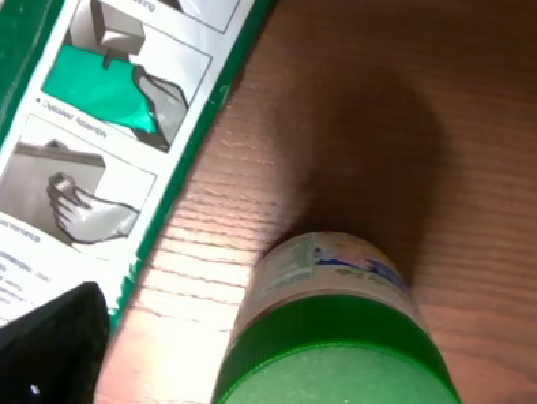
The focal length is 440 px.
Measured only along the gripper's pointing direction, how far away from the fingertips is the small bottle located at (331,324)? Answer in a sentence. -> Projected onto the approach axis, the distance from the fingertips to the small bottle located at (331,324) comes to 0.8 cm.
